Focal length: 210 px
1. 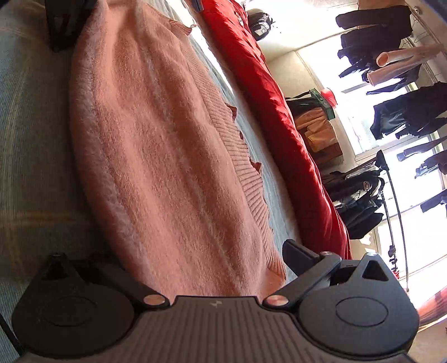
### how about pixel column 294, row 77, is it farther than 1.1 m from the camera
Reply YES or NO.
YES.

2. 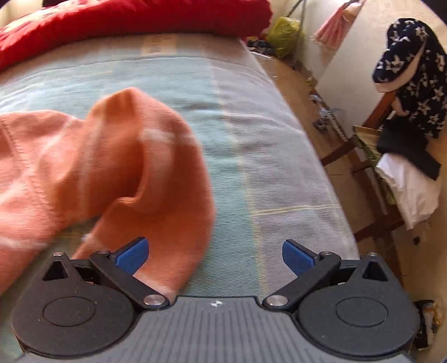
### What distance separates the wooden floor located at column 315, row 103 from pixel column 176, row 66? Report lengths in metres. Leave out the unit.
1.13

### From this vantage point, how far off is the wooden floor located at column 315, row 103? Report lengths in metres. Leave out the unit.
1.15

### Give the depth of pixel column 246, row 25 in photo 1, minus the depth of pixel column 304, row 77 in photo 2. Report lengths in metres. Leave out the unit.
-0.59

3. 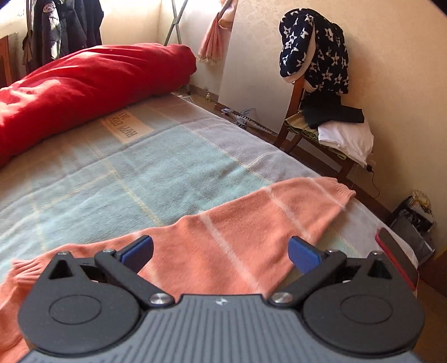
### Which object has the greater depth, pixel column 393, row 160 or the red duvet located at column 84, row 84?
pixel column 393, row 160

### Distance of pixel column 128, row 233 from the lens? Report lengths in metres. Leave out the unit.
0.24

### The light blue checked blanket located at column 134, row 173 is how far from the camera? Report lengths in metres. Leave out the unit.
0.32

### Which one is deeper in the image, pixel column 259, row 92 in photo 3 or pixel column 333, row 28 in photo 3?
pixel column 259, row 92 in photo 3

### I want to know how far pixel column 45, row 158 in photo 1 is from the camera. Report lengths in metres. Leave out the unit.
0.08

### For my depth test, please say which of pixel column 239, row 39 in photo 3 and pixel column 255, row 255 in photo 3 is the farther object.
pixel column 239, row 39 in photo 3

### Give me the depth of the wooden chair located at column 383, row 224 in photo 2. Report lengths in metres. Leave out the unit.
0.54

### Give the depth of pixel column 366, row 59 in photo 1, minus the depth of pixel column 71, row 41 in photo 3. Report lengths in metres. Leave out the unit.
0.43

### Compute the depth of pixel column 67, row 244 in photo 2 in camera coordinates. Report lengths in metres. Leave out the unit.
0.16

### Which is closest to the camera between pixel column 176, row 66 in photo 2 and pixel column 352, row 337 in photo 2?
pixel column 352, row 337 in photo 2

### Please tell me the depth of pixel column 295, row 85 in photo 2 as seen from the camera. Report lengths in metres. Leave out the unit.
1.41

